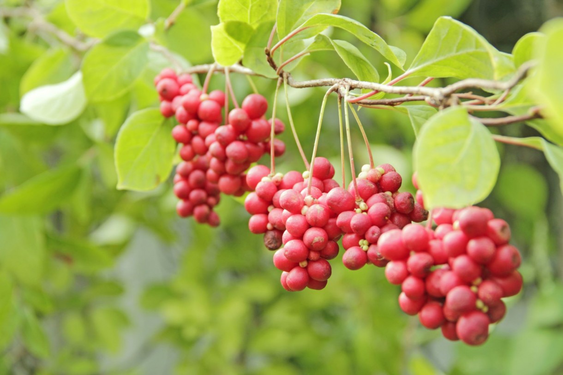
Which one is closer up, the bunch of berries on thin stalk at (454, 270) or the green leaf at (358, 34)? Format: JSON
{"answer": "bunch of berries on thin stalk"}
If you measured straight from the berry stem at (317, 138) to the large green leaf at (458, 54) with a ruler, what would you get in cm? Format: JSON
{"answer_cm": 4.7}
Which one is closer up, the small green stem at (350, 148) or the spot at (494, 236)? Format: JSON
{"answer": "spot at (494, 236)"}
